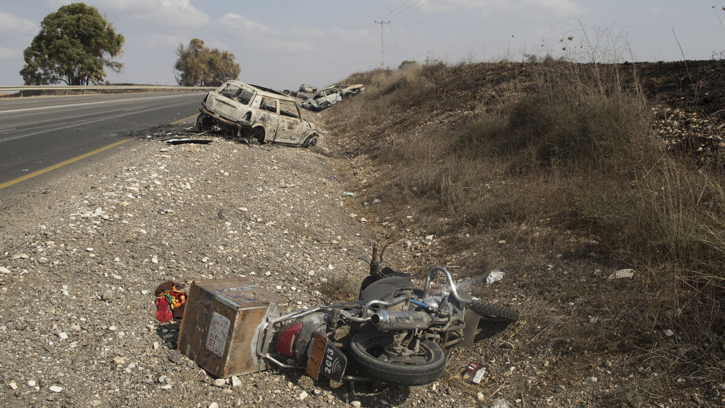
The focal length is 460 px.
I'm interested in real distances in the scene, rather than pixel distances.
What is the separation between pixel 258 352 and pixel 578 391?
7.34 feet

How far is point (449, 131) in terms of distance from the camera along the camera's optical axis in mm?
10648

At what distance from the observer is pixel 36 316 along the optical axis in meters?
3.28

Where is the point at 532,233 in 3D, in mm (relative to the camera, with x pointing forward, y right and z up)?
(5278, 1961, -338)

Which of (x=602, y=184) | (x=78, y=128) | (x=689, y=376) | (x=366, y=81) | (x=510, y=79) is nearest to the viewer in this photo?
(x=689, y=376)

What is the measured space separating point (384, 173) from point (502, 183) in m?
3.20

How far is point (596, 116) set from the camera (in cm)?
692

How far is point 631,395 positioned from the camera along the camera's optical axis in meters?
2.99

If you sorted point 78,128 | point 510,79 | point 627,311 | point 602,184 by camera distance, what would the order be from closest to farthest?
1. point 627,311
2. point 602,184
3. point 78,128
4. point 510,79

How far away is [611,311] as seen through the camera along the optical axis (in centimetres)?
369

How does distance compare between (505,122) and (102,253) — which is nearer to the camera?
(102,253)

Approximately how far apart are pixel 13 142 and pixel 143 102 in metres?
13.1

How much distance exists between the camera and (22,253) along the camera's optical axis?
3.96 meters

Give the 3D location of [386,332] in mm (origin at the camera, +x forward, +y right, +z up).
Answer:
(3200, 168, -901)

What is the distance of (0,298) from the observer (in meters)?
3.38

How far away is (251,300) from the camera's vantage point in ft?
10.7

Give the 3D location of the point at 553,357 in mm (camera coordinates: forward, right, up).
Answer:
(3522, 1468, -1182)

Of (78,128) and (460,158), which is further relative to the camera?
(78,128)

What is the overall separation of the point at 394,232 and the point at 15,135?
8.27m

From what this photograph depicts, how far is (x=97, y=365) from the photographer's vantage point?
2959 millimetres

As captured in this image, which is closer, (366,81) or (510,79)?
(510,79)

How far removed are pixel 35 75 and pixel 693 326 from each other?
148 feet

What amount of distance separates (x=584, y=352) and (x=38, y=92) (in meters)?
26.7
